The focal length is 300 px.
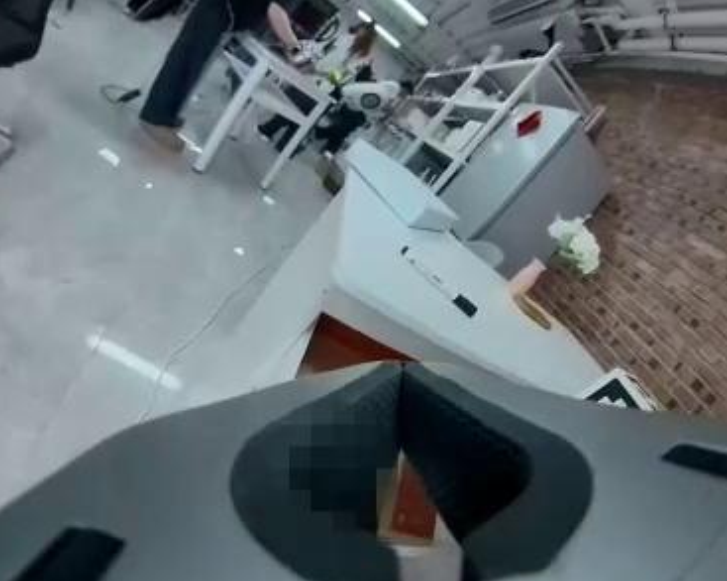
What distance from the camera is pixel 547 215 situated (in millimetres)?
1347

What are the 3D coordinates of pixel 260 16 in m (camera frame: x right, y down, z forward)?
(-0.600, -1.396, 1.142)

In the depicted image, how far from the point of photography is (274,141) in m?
2.705

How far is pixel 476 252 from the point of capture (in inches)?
50.86

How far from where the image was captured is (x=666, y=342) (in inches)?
36.60

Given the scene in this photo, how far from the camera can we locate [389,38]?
3.774 meters

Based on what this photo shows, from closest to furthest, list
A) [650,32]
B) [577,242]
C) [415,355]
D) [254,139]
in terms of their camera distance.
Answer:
[415,355] → [577,242] → [650,32] → [254,139]

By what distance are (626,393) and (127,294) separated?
118.7 cm

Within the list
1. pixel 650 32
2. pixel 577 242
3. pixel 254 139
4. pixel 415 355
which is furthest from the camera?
pixel 254 139

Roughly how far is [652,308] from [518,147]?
1.031m

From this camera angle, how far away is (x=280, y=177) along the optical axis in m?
2.324

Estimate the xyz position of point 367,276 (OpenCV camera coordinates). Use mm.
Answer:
(4, -15, 325)

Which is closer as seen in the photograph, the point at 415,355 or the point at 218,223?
the point at 415,355

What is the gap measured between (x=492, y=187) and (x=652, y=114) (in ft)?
4.293

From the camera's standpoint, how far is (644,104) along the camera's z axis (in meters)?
1.234

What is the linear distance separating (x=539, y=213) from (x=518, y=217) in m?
0.133

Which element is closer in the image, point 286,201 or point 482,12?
point 286,201

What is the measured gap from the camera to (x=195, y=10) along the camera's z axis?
1046 millimetres

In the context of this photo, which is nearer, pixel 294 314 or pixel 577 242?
pixel 294 314

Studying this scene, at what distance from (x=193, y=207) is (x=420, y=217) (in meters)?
1.246

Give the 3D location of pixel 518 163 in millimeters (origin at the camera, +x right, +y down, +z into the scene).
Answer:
(770, -607, 1275)

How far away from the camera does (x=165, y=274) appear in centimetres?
103.2

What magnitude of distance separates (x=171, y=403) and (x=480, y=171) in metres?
1.702
